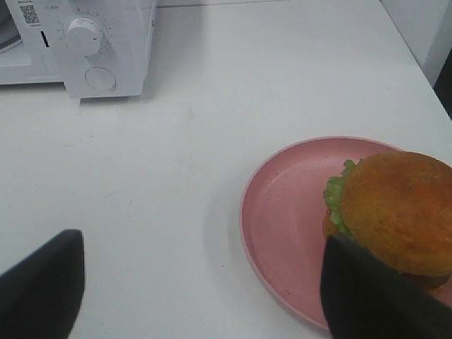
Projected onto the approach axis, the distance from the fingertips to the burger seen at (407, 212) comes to 6.1 inches.
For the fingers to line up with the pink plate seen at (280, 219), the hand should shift 3.0 inches to the right.
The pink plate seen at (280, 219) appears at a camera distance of 15.8 inches.
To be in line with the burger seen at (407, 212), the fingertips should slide 5.7 inches to the right.
